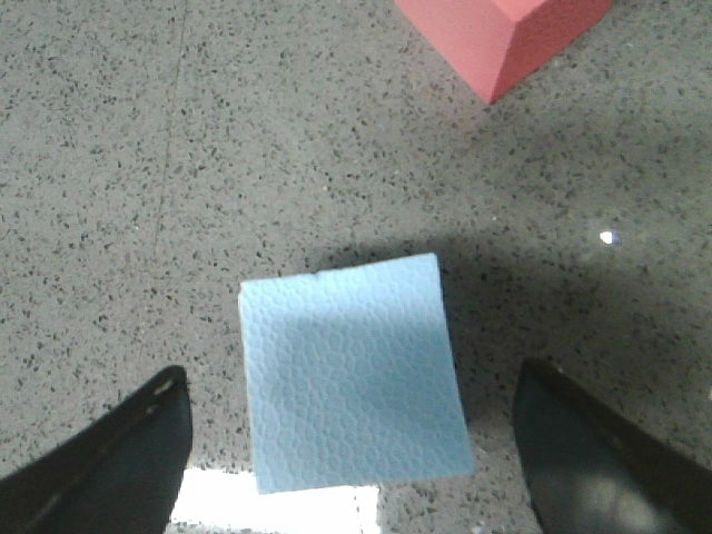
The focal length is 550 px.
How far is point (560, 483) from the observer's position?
0.300 ft

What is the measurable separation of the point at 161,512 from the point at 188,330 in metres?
0.132

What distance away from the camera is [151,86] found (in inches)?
9.47

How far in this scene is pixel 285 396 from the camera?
6.07 inches

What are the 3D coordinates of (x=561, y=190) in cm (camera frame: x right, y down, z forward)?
(8.2, -2.5, 21.6)

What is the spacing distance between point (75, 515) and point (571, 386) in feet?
0.253

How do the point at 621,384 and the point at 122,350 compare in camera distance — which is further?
the point at 122,350

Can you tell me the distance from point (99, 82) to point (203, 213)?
0.078 m

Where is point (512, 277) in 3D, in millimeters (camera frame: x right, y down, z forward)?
(62, 9, 212)

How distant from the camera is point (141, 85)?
24.1cm

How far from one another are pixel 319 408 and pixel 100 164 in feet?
0.503

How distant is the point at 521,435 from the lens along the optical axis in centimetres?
10.6

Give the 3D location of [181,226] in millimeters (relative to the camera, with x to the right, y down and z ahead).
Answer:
(-71, -11, 228)

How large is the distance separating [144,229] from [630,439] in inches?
7.89

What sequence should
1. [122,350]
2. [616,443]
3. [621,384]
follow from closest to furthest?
[616,443] → [621,384] → [122,350]

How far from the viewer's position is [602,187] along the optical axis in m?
0.214

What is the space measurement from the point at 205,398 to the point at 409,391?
0.100 m

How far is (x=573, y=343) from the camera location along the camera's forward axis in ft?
0.675

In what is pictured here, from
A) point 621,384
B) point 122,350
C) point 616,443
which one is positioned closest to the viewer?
point 616,443

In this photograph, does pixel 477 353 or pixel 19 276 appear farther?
pixel 19 276

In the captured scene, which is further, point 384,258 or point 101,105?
point 101,105

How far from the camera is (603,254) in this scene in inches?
8.27

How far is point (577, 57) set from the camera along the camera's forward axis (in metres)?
0.224
